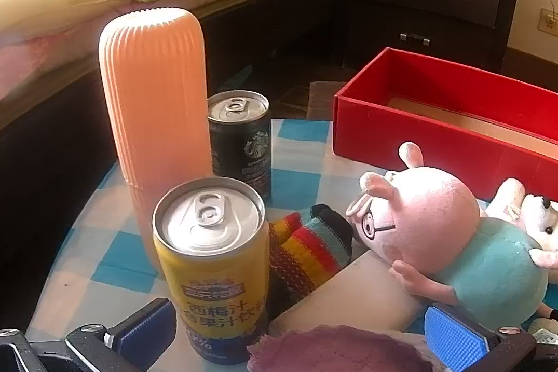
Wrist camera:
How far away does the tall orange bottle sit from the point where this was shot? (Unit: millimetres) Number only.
161
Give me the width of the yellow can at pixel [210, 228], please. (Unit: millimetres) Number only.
49
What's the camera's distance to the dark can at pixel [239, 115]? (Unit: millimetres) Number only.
277
